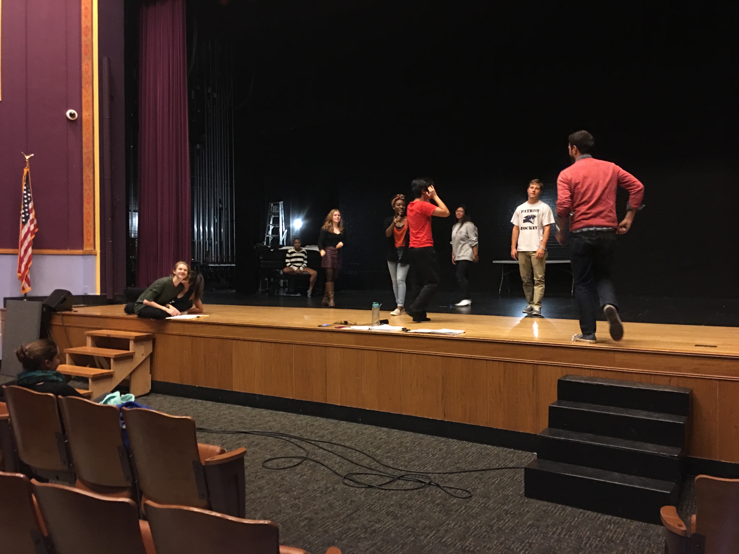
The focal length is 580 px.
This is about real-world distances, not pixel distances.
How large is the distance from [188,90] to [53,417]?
8.12 meters

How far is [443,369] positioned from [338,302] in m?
3.95

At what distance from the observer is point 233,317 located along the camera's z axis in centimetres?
569

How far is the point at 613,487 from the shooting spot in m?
2.68

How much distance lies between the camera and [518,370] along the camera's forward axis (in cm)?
366

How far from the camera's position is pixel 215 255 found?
1078 cm

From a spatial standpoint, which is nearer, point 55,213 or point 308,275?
point 55,213

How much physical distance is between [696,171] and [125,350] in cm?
779

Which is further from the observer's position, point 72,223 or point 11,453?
point 72,223

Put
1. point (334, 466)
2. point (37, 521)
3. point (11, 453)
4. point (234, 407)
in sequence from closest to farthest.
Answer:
1. point (37, 521)
2. point (11, 453)
3. point (334, 466)
4. point (234, 407)

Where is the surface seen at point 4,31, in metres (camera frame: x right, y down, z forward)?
(-4.42, -2.98, 6.97)

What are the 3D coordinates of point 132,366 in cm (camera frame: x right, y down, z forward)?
(-218, 83, 531)

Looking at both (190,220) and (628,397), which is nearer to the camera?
(628,397)

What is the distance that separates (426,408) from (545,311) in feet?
8.65

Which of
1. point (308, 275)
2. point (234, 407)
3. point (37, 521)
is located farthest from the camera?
point (308, 275)

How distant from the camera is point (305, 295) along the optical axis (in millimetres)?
9406

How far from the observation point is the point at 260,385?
4.85m

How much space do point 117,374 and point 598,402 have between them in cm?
407

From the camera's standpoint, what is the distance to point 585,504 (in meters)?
2.74

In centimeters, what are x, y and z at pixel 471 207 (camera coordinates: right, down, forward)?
(179, -122, 1012)

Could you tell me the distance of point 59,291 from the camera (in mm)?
6539

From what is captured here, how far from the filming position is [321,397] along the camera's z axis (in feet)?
14.7

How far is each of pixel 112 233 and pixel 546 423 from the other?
249 inches
